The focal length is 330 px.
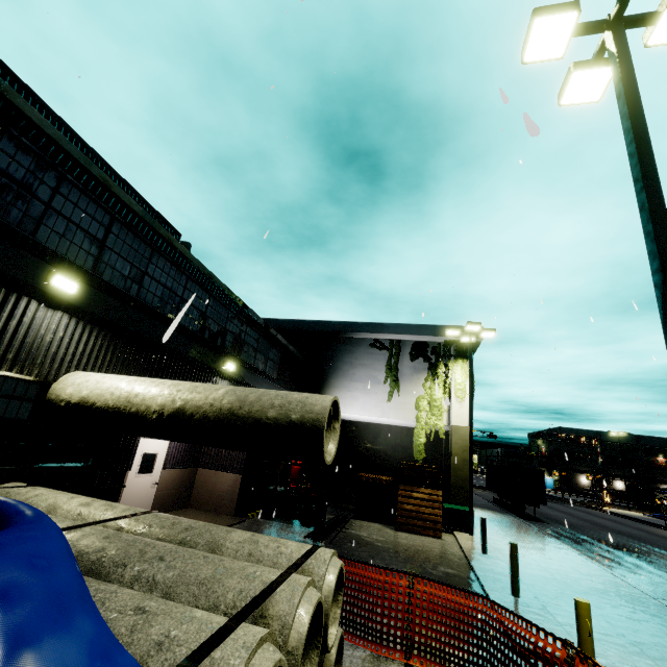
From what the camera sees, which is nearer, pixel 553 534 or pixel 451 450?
pixel 451 450

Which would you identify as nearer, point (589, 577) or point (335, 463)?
point (589, 577)

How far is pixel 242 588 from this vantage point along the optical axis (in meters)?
3.02

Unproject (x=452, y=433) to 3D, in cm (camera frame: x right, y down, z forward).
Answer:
(655, 547, 1831)

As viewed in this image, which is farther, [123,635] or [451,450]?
[451,450]

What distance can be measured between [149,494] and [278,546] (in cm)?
952

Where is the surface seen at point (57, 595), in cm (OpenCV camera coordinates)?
(-140, 133, 169)

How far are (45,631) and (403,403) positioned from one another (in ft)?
63.6

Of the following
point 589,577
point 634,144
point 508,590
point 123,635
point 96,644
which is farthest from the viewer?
point 589,577

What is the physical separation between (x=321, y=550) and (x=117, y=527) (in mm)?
2777

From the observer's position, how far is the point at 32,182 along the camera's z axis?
232 inches

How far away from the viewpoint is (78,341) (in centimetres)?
667

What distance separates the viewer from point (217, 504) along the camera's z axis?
517 inches

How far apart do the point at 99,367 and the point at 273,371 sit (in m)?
9.33

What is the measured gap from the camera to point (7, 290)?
18.0ft

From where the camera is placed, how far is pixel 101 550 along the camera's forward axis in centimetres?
343

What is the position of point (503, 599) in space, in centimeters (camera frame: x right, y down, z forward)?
(414, 647, 811)

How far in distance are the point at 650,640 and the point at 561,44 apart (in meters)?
11.7

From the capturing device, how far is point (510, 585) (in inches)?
362

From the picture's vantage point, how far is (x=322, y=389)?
21281mm

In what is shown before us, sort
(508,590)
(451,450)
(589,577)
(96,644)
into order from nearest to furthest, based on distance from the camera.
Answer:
(96,644) → (508,590) → (589,577) → (451,450)

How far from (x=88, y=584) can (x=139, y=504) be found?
33.5ft

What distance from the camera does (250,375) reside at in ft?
44.8
